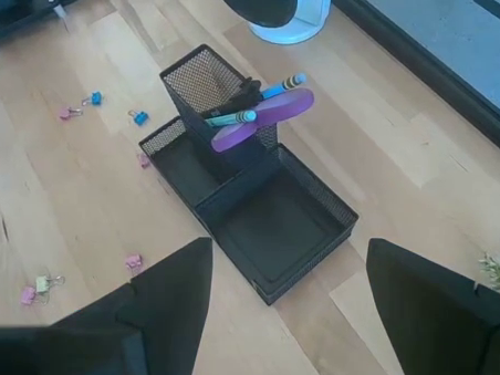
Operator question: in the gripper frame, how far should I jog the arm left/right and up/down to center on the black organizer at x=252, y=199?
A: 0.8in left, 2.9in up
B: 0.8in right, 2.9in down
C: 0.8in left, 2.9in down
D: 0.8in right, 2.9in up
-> C: 0.8in left, 2.9in down
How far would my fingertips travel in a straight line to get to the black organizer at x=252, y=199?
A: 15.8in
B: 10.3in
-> B: 10.3in
